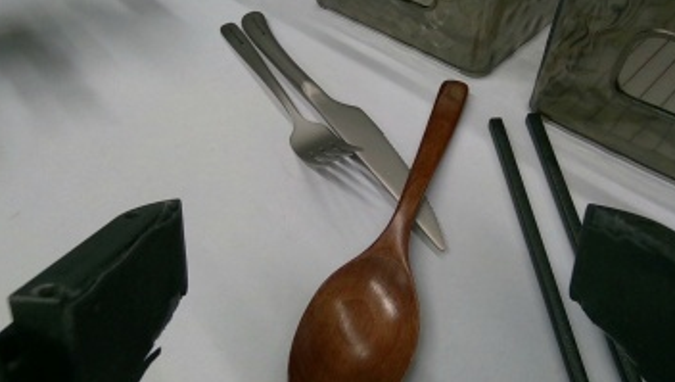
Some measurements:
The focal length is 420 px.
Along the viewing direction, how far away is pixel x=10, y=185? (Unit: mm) Its depth is about 235 mm.
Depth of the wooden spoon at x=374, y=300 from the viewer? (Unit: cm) Maybe 15.2 cm.
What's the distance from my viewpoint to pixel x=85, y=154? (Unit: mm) That's 242 mm.
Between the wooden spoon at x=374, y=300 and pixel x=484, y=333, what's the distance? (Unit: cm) Estimated: 4.1 cm.
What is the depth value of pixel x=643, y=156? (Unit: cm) About 18.4 cm.
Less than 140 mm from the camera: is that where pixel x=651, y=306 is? yes
